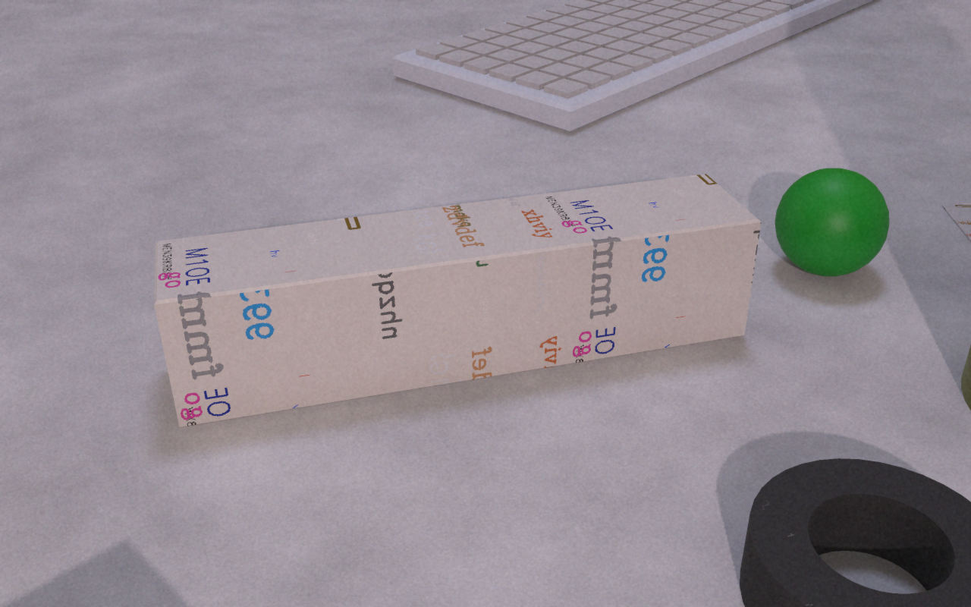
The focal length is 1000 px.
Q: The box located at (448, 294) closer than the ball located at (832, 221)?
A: Yes.
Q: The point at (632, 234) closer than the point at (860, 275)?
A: Yes.
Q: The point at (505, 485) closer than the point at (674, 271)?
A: Yes.
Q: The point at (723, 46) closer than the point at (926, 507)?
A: No.
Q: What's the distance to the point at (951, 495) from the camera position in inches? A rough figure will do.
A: 10 in.
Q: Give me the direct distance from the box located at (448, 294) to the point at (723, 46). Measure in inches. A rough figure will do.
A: 14 in.
